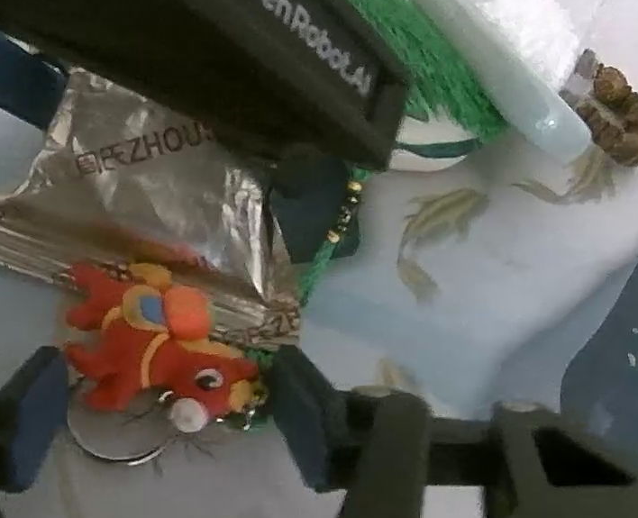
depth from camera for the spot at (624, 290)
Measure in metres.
0.211 m
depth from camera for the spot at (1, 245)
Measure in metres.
0.173 m
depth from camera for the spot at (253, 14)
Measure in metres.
0.078 m
